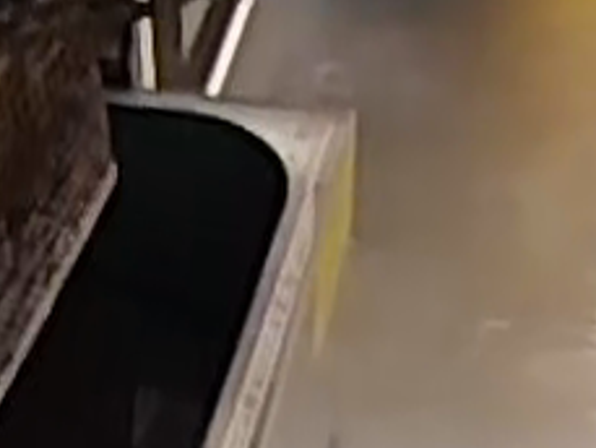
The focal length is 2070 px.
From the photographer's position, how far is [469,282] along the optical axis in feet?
3.31

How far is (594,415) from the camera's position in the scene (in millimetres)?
876

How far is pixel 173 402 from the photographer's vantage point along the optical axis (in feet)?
2.87

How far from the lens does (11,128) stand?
2.058 ft

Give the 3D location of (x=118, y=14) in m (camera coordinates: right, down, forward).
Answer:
(-0.074, -0.086, 0.850)

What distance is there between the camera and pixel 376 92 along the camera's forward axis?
3.677ft

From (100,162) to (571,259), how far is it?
0.38 metres

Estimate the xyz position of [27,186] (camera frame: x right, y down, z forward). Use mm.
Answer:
(-86, -12, 651)

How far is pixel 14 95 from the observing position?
622 millimetres

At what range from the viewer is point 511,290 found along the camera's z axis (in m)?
1.02

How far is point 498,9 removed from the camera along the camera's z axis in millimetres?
1125

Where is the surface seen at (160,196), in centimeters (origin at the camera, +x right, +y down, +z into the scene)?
(-5.3, -1.1, 80.0)

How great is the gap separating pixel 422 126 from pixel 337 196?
383 millimetres

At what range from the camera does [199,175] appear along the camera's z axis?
79.3 cm
